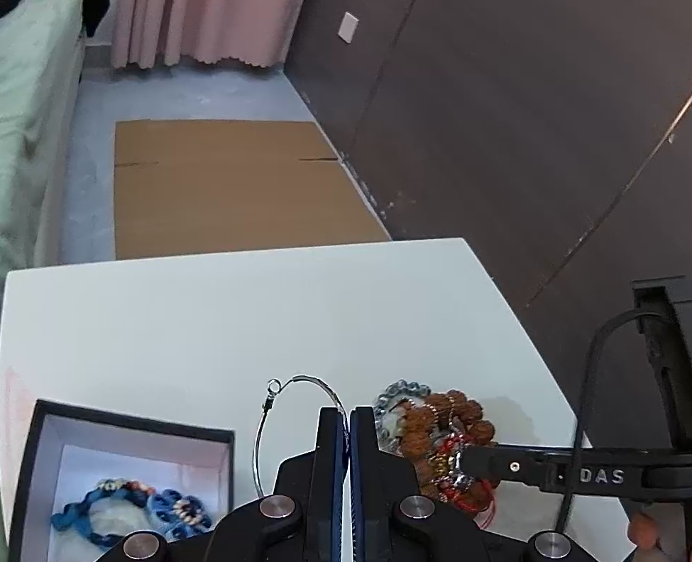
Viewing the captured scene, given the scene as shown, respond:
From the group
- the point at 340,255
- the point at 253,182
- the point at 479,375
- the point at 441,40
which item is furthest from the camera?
the point at 253,182

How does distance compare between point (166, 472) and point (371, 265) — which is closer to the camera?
point (166, 472)

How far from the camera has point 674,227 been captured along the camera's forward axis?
516mm

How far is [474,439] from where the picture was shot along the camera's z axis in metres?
0.279

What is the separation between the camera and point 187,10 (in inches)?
49.45

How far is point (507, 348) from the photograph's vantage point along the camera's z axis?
0.374 m

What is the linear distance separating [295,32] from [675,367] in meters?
1.773

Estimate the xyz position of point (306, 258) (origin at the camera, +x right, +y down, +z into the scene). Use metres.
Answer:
(-0.034, -0.019, 0.371)

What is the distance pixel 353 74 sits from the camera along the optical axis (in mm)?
1239

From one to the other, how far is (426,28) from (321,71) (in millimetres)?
554

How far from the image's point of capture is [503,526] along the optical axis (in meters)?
0.258

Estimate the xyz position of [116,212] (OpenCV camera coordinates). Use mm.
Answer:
(-539, -167, 918)

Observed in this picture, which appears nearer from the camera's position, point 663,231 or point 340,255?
point 340,255

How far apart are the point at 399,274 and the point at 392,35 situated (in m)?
0.940

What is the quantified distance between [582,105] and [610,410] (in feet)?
1.727

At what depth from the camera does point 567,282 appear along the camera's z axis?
70.4 centimetres

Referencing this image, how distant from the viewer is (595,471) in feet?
0.520

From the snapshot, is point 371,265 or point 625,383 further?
point 625,383

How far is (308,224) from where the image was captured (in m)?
1.089

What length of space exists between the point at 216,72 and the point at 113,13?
0.495m

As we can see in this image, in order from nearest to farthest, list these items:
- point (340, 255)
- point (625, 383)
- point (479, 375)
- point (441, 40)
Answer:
1. point (479, 375)
2. point (340, 255)
3. point (625, 383)
4. point (441, 40)

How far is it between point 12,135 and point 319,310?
1.387 feet

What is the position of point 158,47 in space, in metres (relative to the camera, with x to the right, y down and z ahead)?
(-0.679, -0.864, 1.331)
